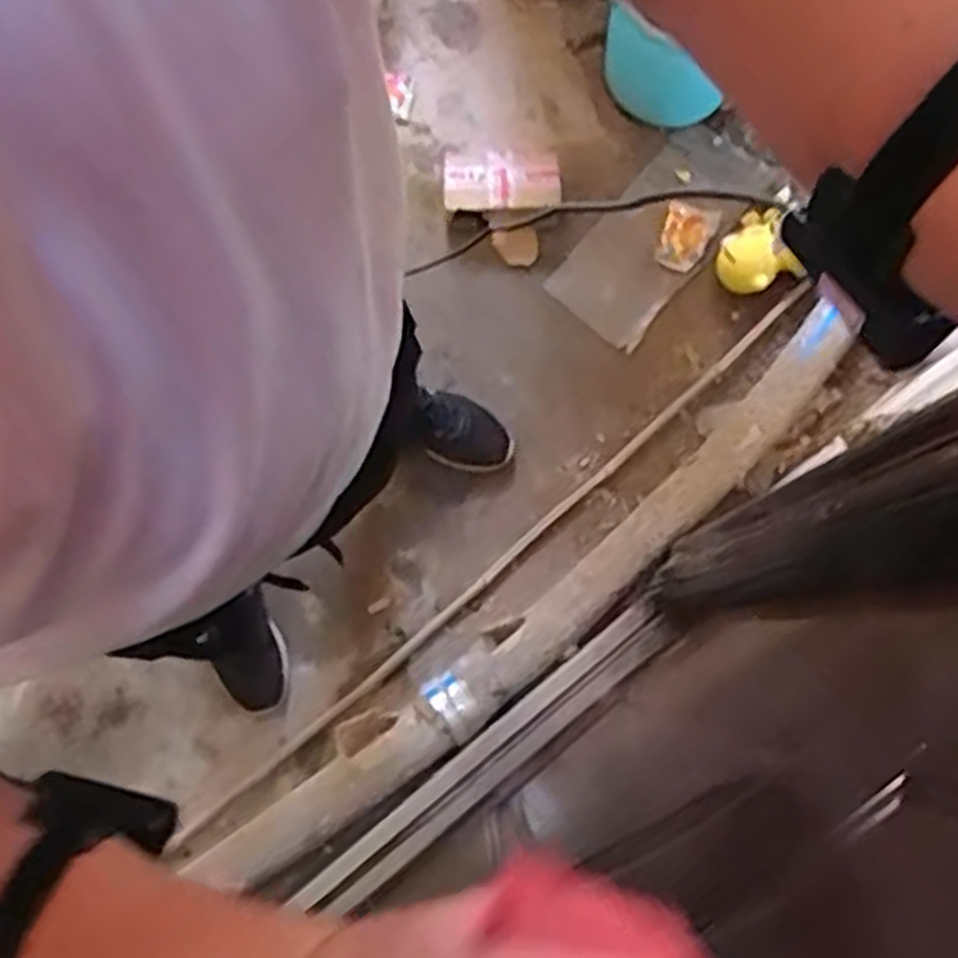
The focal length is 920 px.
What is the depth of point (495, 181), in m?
1.620
